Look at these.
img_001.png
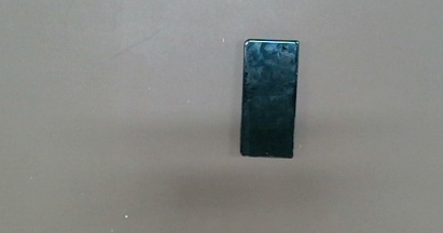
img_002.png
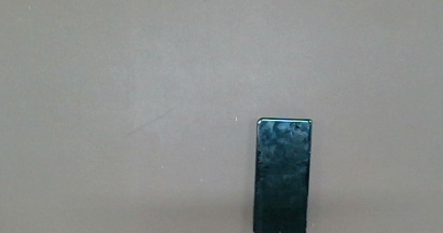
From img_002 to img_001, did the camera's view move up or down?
down

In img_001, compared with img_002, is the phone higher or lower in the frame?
higher

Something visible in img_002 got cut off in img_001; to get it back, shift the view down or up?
up

